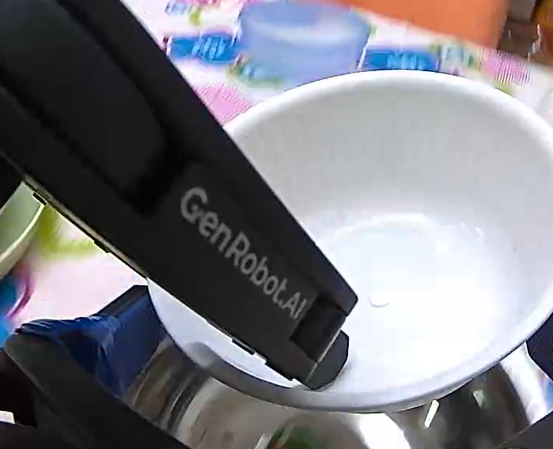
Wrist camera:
Compare the depth of point (314, 150) and point (81, 332). Which is farther? -> Point (314, 150) is further.
Where along the depth axis is point (467, 133), counting from the camera? -> Roughly 14.7 cm.
Tell me the depth offset from point (34, 59) to point (545, 351). -> About 6.0 cm.
Tell me if point (343, 110) is beyond 10 cm from the camera. -> yes
Distance from point (343, 110) to point (467, 133)? -> About 3.6 cm, straight-line.
Using depth, how far is point (314, 150) from point (545, 351)? -> Somewhere around 8.4 cm.
Not the pixel distance, the real one: how far is point (209, 85) from point (34, 59)? -> About 38.7 cm, straight-line.
